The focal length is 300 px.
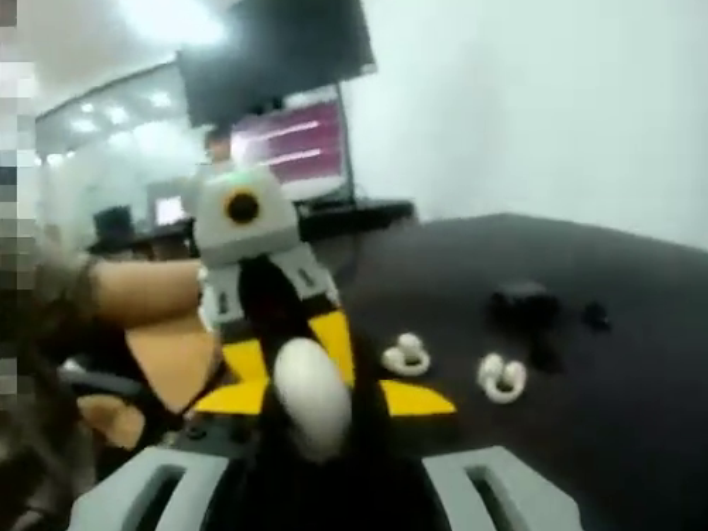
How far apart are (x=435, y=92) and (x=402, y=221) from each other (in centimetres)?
61.7

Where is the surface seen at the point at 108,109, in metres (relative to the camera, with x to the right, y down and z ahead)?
(-2.299, -1.452, 1.804)

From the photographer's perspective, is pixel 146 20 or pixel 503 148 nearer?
pixel 503 148

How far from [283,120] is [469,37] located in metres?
0.64

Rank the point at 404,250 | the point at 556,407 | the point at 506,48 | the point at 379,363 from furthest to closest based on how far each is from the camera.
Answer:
the point at 506,48 → the point at 404,250 → the point at 379,363 → the point at 556,407

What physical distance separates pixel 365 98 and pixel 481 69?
101.7 cm

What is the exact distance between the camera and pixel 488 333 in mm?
201

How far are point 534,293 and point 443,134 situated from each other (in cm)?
95.5

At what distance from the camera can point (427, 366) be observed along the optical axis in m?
0.17

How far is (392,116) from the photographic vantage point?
132.2 centimetres

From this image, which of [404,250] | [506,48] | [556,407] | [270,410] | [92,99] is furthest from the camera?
[92,99]

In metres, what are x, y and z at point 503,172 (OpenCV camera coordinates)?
(0.439, -0.257, 0.757)

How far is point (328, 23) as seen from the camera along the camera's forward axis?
0.53 metres

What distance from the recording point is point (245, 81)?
663mm

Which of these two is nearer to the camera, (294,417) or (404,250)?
(294,417)

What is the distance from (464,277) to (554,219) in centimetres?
47.2

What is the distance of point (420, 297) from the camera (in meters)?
0.29

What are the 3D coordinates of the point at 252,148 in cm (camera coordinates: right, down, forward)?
(-28.6, -33.1, 76.8)

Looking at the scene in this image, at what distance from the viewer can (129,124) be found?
193.1 centimetres

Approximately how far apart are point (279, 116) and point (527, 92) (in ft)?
2.21

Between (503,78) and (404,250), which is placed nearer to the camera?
(404,250)

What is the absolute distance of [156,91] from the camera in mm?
1908

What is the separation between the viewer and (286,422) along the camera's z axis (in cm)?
9.6
